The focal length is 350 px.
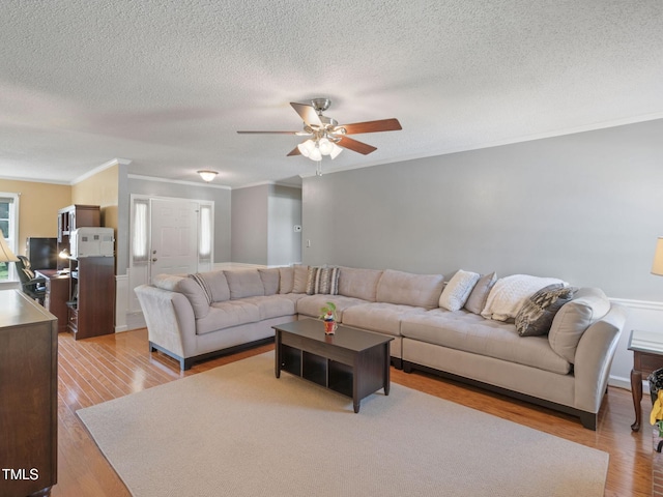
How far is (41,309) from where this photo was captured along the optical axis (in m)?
2.10

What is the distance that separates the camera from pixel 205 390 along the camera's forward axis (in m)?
3.13

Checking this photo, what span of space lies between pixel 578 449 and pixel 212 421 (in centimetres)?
253

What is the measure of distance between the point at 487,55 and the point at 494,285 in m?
2.45

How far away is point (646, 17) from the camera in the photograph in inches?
70.7

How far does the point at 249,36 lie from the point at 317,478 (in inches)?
99.8

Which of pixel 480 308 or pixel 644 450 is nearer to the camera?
pixel 644 450

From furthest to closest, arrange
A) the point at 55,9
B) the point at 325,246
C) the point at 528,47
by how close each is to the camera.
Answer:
1. the point at 325,246
2. the point at 528,47
3. the point at 55,9

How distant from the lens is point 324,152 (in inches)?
118

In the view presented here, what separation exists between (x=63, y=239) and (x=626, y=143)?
314 inches

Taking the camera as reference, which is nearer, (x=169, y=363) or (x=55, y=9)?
(x=55, y=9)

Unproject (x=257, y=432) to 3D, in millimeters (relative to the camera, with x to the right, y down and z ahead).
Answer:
(-520, 1290, 2463)

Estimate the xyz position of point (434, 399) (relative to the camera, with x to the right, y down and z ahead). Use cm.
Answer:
(90, 131, 305)

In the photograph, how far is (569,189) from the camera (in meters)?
3.63

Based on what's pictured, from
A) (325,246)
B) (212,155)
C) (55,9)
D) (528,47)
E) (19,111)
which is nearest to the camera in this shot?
(55,9)

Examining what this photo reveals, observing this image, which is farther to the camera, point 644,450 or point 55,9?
point 644,450

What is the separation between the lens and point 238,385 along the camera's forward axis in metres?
3.25

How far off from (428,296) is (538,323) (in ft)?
4.83

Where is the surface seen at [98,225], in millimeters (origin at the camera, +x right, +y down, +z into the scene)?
(-3652, -366, 5512)

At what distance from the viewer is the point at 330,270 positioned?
534 centimetres

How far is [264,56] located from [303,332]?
2.27 meters

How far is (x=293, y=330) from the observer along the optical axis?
335 cm

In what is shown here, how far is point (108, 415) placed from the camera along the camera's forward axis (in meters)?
2.67
